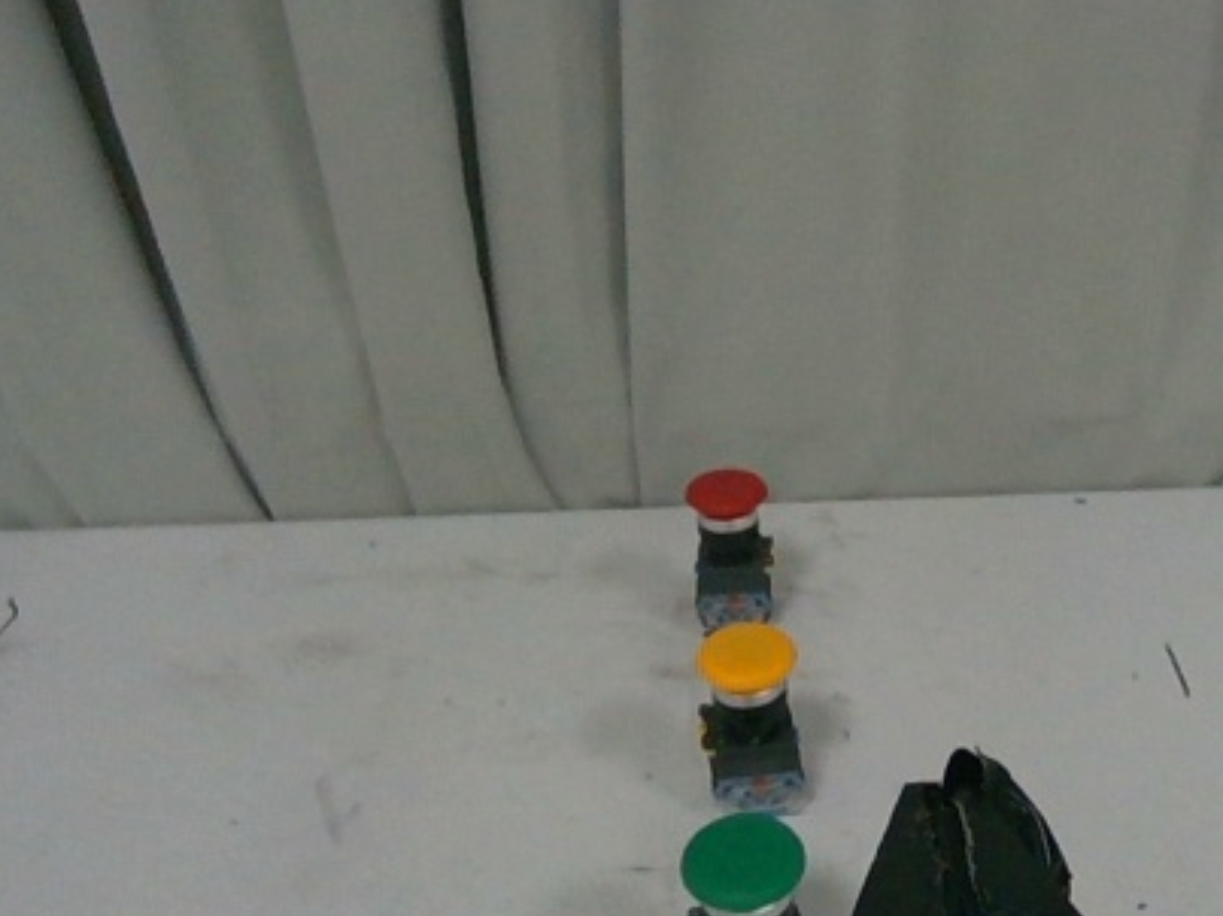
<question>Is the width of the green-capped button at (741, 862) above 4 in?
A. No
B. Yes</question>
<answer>A</answer>
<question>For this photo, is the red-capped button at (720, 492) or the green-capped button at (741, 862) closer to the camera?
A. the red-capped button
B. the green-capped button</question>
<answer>B</answer>
